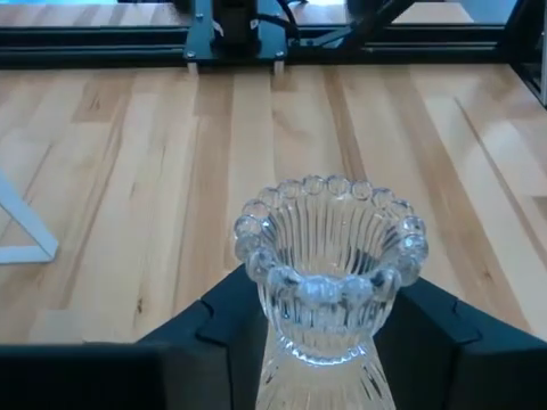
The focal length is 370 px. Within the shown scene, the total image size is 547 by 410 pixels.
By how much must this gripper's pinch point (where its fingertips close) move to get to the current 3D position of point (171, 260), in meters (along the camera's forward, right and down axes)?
(0.203, -0.099, 0.026)

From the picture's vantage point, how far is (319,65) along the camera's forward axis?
0.515 m

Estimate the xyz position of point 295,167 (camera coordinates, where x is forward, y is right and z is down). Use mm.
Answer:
(383, 23, -38)

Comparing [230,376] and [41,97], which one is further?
[41,97]

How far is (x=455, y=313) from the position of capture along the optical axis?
6.7 centimetres

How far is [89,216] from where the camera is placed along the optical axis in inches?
13.44

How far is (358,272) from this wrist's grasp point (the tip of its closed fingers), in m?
0.014

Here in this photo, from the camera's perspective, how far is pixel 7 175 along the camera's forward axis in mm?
373

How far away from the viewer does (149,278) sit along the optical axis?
30.1 cm

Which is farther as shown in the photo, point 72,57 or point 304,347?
point 72,57

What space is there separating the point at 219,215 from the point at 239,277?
0.259 meters

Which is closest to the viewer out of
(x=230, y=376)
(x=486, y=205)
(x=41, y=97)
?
(x=230, y=376)

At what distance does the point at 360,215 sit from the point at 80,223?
0.314m

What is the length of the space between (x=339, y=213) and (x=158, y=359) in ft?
0.214

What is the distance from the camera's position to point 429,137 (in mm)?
413

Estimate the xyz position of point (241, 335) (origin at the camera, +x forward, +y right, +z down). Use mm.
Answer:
(67, -6, 24)

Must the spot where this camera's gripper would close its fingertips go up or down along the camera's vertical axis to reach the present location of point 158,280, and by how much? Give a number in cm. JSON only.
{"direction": "down", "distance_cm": 4.1}

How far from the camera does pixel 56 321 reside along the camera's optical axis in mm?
279

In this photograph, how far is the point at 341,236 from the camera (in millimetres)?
95

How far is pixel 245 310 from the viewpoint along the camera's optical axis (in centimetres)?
7.1

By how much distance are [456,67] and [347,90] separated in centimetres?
17.3

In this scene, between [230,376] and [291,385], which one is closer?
[230,376]

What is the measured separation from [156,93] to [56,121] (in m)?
0.118

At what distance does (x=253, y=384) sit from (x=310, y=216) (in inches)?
1.61

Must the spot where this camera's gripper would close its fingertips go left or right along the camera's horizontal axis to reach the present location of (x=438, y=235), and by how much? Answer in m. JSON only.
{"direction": "right", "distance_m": 0.134}

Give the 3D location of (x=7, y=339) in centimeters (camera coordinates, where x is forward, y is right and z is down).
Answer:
(27.0, -19.3, 9.8)

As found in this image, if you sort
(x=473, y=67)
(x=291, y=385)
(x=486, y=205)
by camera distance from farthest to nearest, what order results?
(x=473, y=67), (x=486, y=205), (x=291, y=385)
